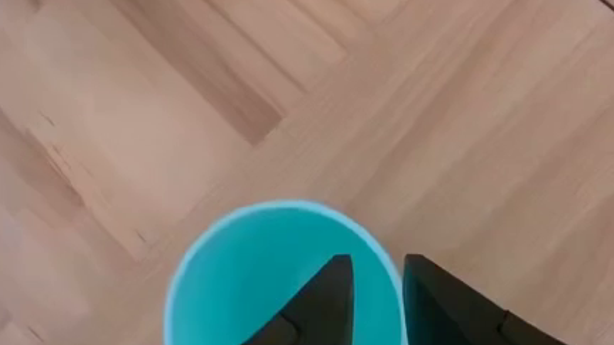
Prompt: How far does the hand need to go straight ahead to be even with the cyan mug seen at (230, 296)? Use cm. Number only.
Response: 7.5

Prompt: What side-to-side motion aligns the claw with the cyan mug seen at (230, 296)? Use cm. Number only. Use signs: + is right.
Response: -5.9

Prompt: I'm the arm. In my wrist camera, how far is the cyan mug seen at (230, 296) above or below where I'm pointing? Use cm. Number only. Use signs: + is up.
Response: -5.6

